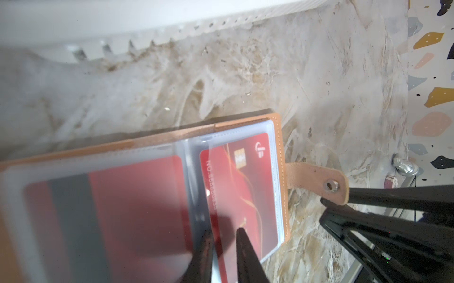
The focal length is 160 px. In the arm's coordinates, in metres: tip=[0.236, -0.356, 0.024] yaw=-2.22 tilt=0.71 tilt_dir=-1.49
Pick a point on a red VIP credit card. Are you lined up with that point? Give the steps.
Red VIP credit card: pixel (241, 176)
Where the gripper would land if lowered straight down: (223, 236)
Offset right in the image: about 0.012 m
Offset up in the image: about 0.033 m
Image right, in the arm's axes = (cos(yaw), sin(yaw)) = (cos(-2.22), sin(-2.22)) = (-0.605, -0.797)
Image up, in the arm's axes = (-sin(yaw), cos(yaw)) = (0.797, -0.605)
Move = offset right * image right + offset up * image up = 0.012 * (-0.605, -0.797) + 0.033 * (0.797, -0.605) = (0.019, -0.030) m
Goal = tip + move = (0.236, -0.356) + (0.019, -0.030) = (0.255, -0.386) m
Length of the move = sqrt(0.019^2 + (-0.030)^2) = 0.036 m
Lined up (within 0.02 m)? 0.036 >= 0.02, so no
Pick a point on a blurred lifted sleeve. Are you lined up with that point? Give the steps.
Blurred lifted sleeve: pixel (110, 208)
Where the gripper would land if lowered straight down: (223, 236)
Offset right in the image: about -0.056 m
Offset up in the image: about 0.027 m
Image right, in the arm's axes = (cos(yaw), sin(yaw)) = (cos(-2.22), sin(-2.22)) = (-0.605, -0.797)
Image up, in the arm's axes = (-sin(yaw), cos(yaw)) = (0.797, -0.605)
Move = offset right * image right + offset up * image up = -0.056 * (-0.605, -0.797) + 0.027 * (0.797, -0.605) = (0.055, 0.028) m
Goal = tip + move = (0.236, -0.356) + (0.055, 0.028) = (0.291, -0.328) m
Length of the move = sqrt(0.055^2 + 0.028^2) = 0.062 m
Lined up (within 0.02 m)? 0.062 >= 0.02, so no
